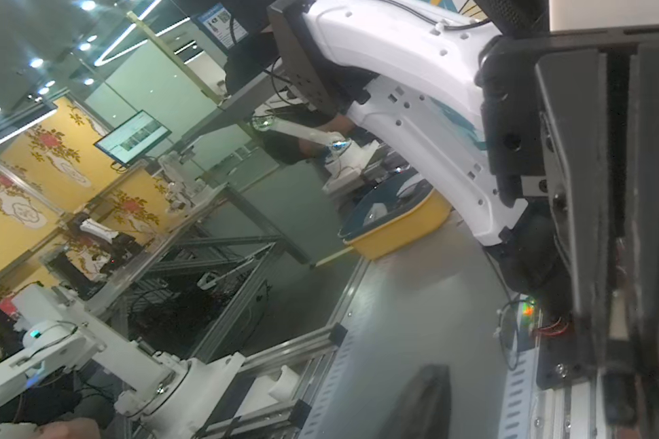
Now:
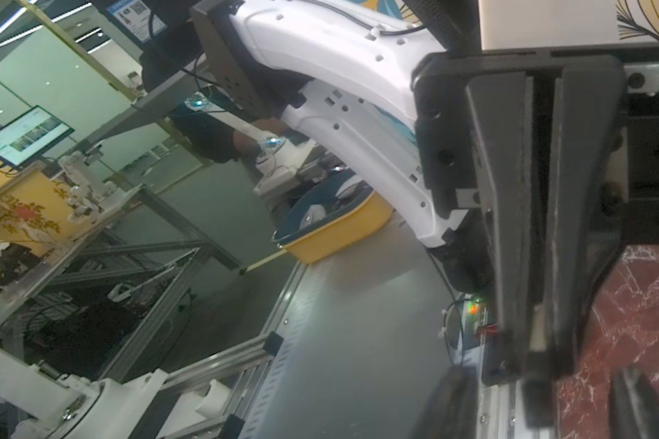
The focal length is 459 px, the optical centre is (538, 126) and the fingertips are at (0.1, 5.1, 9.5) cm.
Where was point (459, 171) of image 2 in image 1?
[526, 156]
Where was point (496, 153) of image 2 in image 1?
[569, 131]
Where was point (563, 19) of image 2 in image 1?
out of view
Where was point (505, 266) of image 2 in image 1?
[580, 248]
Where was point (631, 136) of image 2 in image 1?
out of view
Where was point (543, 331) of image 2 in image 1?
[624, 318]
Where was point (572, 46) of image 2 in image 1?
[647, 25]
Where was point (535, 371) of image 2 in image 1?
[617, 361]
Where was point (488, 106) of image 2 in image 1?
[560, 83]
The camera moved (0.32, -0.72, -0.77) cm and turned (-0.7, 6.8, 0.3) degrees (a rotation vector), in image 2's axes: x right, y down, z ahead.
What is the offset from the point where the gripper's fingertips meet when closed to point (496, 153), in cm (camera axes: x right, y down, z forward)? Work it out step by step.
Same point in image 1: (569, 131)
Lens distortion: small
Corrected for the turn = (569, 131) rotated by (0.7, -6.8, -0.3) degrees = (514, 125)
Shift in y = 125 - 153 = -28 px
Pixels from centre = 125 - 126 = -1 px
Depth = (focal length × move down - pixels from centre × move ahead) / shift = (459 × (-0.72) - (-1) × (-0.77)) / (-28) = (-330.48 - 0.77) / (-28) = -331.25 / (-28) = 11.8 cm
Right of the camera = (x - centre x) × depth / focal length = (496 - 538) × 11.8 / 459 = -1.1 cm
Down from the camera = (y - centre y) × depth / focal length = (153 - 126) × 11.8 / 459 = 0.7 cm
Offset = (right, down, depth) - fingertips = (-1.1, 0.7, 11.8) - (0.1, 5.1, 9.5) = (-1.2, -4.4, 2.3) cm
Between the fingers? no
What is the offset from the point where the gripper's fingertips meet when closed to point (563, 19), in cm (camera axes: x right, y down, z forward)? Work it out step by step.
Same point in image 1: out of view, so can't triangulate
Depth by eye ≈ 15.1 cm
Right of the camera ≈ 0.8 cm
Down from the camera ≈ -3.3 cm
Offset = (right, down, depth) - fingertips = (0.8, -3.3, 15.1) - (0.1, 5.1, 9.5) = (0.7, -8.4, 5.6) cm
Between the fingers? no
